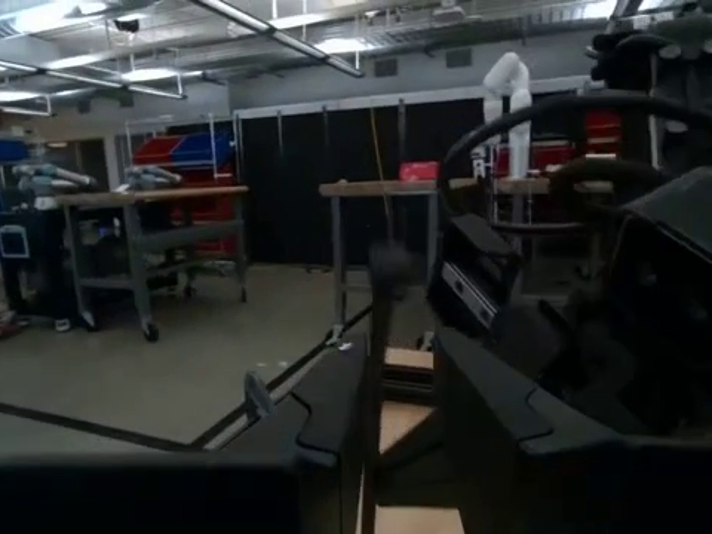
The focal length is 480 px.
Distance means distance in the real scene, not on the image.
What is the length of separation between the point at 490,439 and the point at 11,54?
6378 mm

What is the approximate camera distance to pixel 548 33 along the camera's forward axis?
4.755 metres

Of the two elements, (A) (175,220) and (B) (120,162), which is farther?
(B) (120,162)

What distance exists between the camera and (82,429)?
1998 mm

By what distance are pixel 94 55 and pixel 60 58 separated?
34.4 cm

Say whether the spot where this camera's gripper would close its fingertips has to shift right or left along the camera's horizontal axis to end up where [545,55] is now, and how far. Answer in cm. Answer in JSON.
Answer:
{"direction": "right", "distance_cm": 187.5}

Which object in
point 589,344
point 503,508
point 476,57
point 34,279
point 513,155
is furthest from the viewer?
point 476,57

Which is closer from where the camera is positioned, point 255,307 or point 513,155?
point 513,155

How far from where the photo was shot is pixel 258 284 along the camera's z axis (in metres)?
4.490

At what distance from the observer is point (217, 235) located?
3.797 m

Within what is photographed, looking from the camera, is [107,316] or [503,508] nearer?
[503,508]

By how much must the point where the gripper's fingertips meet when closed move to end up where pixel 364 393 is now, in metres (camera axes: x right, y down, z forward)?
(-0.008, 0.000, -0.034)

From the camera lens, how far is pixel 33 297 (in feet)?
11.048

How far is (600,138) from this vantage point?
10.454 ft

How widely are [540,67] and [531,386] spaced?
545.8 cm

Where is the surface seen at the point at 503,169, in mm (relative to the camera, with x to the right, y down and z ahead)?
(808, -532, 2640)

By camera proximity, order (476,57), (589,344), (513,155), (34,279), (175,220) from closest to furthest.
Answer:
(589,344)
(513,155)
(34,279)
(175,220)
(476,57)

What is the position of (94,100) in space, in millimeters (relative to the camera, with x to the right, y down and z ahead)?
(-2986, -1903, 5424)

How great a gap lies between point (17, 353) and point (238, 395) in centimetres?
163.3

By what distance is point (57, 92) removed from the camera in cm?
530.5

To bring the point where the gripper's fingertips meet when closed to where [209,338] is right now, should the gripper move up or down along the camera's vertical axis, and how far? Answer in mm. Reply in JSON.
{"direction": "down", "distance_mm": 440}

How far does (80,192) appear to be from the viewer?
132.50 inches

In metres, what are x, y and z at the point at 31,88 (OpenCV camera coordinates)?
(-3.584, -1.976, 5.241)

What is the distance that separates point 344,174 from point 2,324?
2939 mm

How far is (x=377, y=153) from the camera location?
176.39 inches

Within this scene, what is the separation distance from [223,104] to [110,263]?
112.81 inches

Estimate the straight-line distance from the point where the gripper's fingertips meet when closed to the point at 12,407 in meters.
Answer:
2.725
